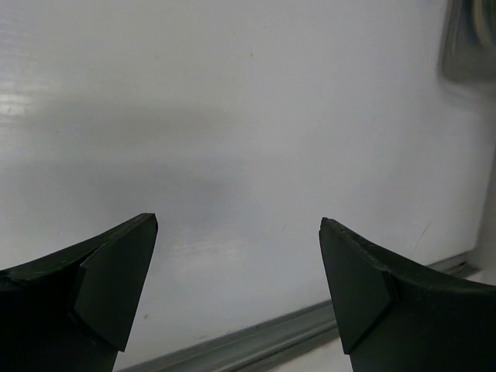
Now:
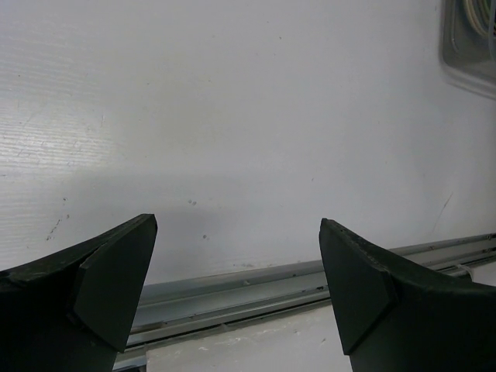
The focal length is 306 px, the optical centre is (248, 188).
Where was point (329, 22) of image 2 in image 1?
[316, 30]
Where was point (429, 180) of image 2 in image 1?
[411, 210]
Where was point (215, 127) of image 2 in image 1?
[158, 179]
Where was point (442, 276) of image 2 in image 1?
on the gripper
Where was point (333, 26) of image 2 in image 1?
[320, 35]
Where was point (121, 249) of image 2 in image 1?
on the gripper
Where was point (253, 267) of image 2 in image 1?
[206, 337]
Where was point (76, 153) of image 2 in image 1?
out of view
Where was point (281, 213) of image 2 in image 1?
[243, 272]
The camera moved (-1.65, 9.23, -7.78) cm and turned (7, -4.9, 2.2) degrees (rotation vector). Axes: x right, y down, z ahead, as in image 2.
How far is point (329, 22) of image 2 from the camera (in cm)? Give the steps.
Same point in image 1: (316, 30)
Lens distortion: small
Corrected for the turn = (316, 30) rotated by (-7, 4.9, -2.2) degrees = (334, 69)
Parallax in y = 69 − 22 = 47 px
Pixels from centre = 69 − 188 = -119 px
Depth = (focal length × move down − pixels from centre × move ahead) / parallax = (306 × 9.23 − (-119) × (-7.78)) / 47 = (2824.38 − 925.82) / 47 = 1898.56 / 47 = 40.4 cm
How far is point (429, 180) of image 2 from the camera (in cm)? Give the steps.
Same point in image 1: (411, 210)
Lens distortion: small
Corrected for the turn = (411, 210) rotated by (-7, 4.9, -2.2) degrees = (451, 243)
Parallax in y = 243 − 180 = 63 px
Pixels from centre = 243 − 188 = 55 px
Depth = (focal length × move down − pixels from centre × move ahead) / parallax = (306 × 9.23 − 55 × (-7.78)) / 63 = (2824.38 − (-427.9)) / 63 = 3252.28 / 63 = 51.6 cm
